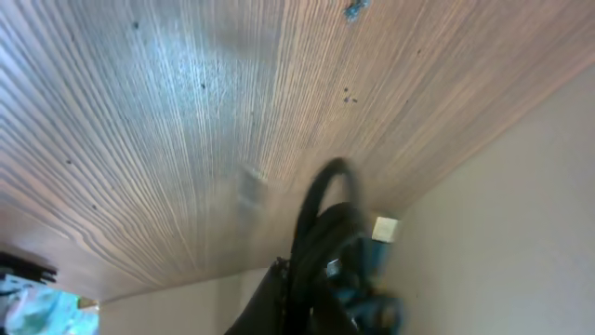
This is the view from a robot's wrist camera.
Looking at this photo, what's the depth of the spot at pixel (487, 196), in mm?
About 519 millimetres

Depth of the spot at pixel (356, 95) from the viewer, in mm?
About 297 millimetres

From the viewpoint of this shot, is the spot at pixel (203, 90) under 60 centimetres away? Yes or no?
Yes

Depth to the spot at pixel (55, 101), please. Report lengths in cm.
About 21.4 centimetres

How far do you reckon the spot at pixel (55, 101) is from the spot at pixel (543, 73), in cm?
About 48.3 centimetres

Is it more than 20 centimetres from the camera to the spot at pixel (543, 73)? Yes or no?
Yes

